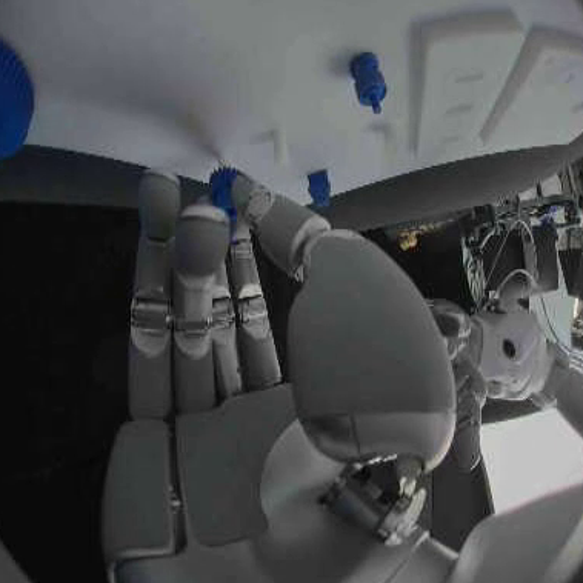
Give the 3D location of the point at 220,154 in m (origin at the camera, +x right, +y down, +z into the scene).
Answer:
(-0.046, -0.072, 0.118)

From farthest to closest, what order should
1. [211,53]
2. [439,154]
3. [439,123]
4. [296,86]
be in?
[439,154] > [439,123] > [296,86] > [211,53]

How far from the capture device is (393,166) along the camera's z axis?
0.178m

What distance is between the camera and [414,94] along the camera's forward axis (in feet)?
0.265

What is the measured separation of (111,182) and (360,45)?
179mm

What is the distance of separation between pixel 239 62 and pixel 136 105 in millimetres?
50

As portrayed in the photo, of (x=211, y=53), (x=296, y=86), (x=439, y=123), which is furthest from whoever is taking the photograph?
(x=439, y=123)

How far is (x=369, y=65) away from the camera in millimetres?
61

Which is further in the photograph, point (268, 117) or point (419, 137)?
point (419, 137)

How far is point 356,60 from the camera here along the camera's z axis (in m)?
0.063

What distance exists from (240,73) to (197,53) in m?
0.020

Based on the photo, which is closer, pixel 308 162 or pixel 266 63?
pixel 266 63

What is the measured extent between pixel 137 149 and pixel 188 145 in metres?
0.031

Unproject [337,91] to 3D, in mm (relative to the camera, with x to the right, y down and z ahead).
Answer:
(24, -79, 82)

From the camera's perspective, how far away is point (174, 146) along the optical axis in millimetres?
97

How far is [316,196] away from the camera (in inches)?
6.86

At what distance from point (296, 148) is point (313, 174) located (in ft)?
0.147

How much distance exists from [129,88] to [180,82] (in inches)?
0.88

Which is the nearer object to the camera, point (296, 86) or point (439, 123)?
point (296, 86)

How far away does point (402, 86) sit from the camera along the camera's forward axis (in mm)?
78

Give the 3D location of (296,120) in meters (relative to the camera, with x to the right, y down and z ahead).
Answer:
(0.003, -0.078, 0.101)

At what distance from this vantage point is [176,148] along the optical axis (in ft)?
0.325

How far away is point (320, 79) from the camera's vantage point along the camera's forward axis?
74mm
